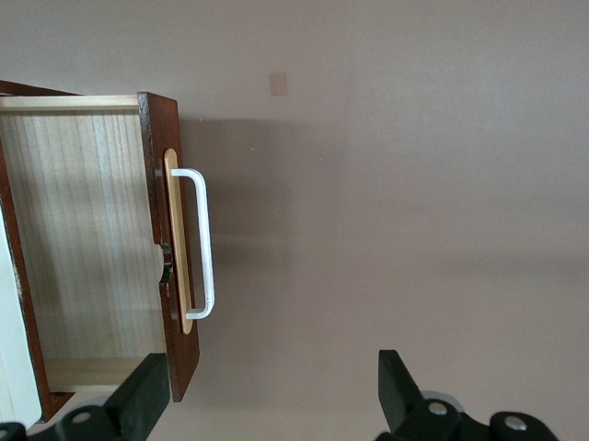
the surface at (x=401, y=391) distance to camera: 11.5 cm.
measured depth of the white bar handle @ (x=203, y=243): 38.6 cm.
the surface at (x=109, y=255) or the surface at (x=232, y=225) nearer camera: The surface at (x=109, y=255).
